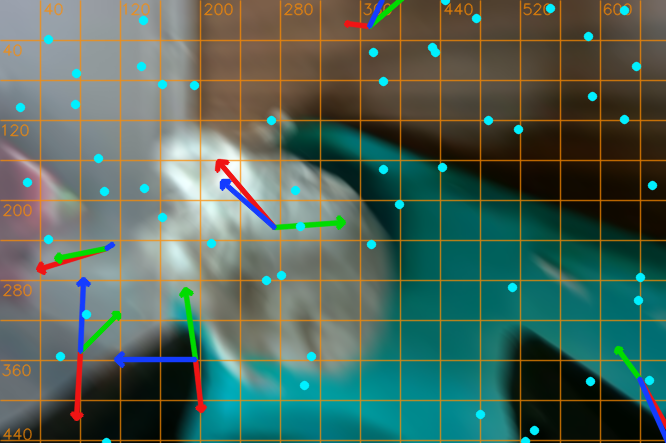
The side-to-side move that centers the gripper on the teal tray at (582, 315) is 2 inches to the right.
